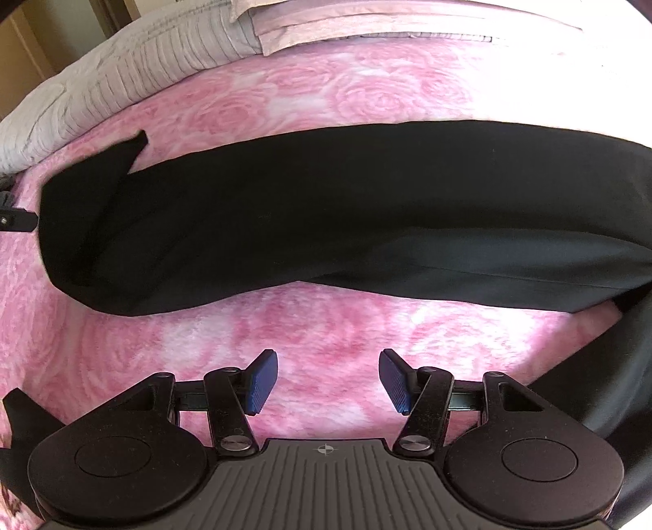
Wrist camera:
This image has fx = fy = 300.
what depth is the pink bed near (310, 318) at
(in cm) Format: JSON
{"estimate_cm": 20.7}
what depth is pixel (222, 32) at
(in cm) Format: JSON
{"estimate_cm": 37.1}
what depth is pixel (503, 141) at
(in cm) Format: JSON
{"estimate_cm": 26.3}
